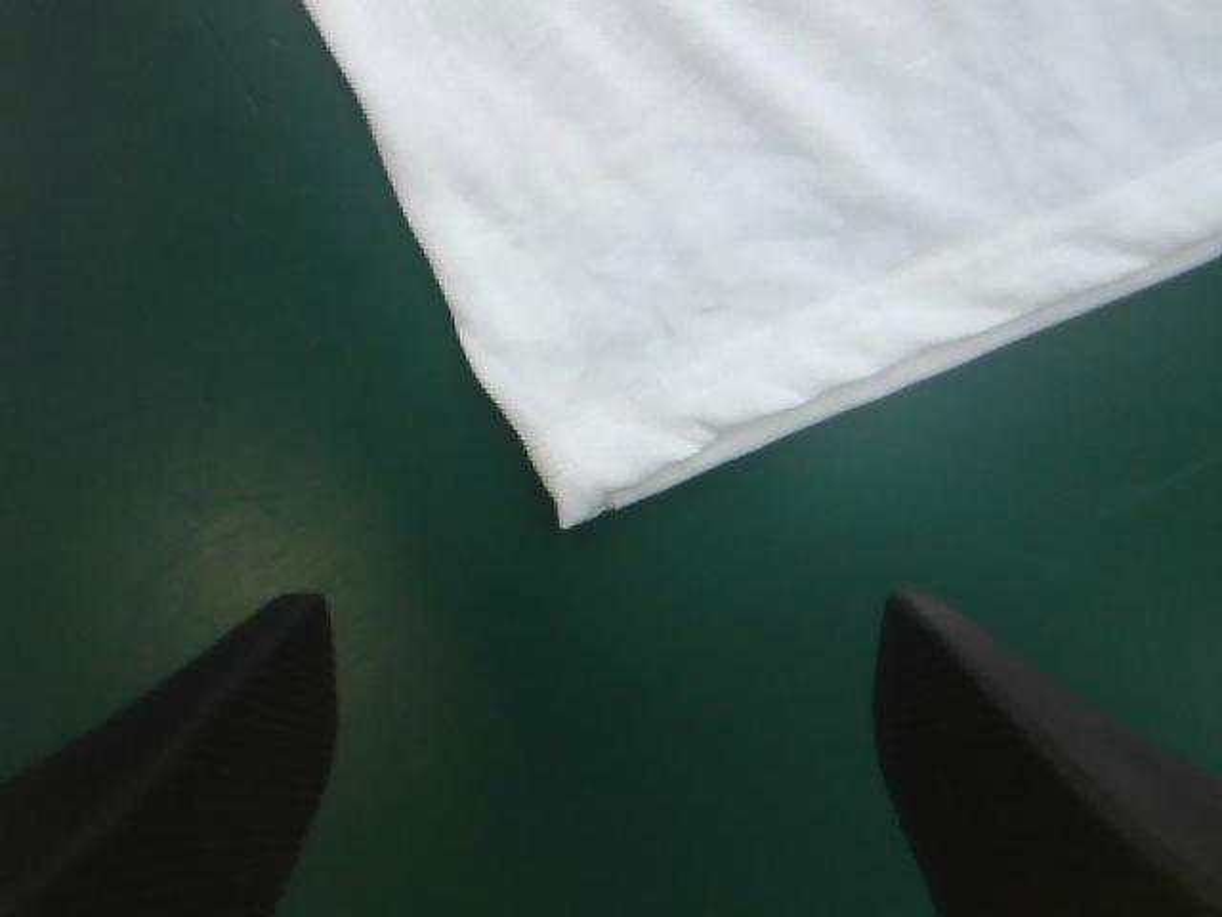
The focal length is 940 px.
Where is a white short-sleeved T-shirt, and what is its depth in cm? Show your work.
Position in the image: (802, 213)
Opposite edges: (432, 264), (1200, 264)
Span in pixels = 1200 - 432 = 768 px
Real span ≈ 17.0 cm
Depth = focal length · real span / span in pixels = 940 · 17.0 / 768 = 20.8 cm
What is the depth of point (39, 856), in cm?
6.5
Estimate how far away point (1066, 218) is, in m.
0.210
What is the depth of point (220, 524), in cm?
21.7
